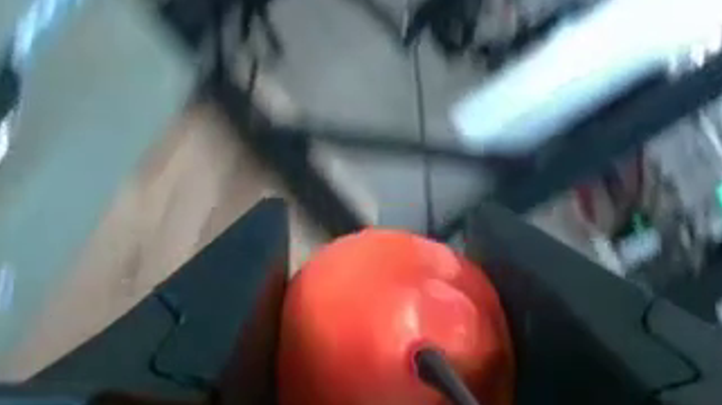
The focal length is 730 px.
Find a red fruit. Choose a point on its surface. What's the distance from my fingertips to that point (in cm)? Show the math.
Where the fingertips would meet: at (373, 241), depth ≈ 11.0 cm
Red fruit: at (387, 295), depth ≈ 8.0 cm
Ahead = object depth - fingertip depth = 8.0 - 11.0 = -3.0 cm
Right of the fingertips ≈ -0.1 cm
Down from the fingertips ≈ 0.1 cm
Straight-line distance = √(ahead² + right² + down²) = √((-3.0)² + (-0.1)² + 0.1²) = 3.0 cm
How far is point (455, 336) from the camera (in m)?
0.078
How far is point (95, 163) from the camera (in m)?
0.270
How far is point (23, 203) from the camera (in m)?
0.226
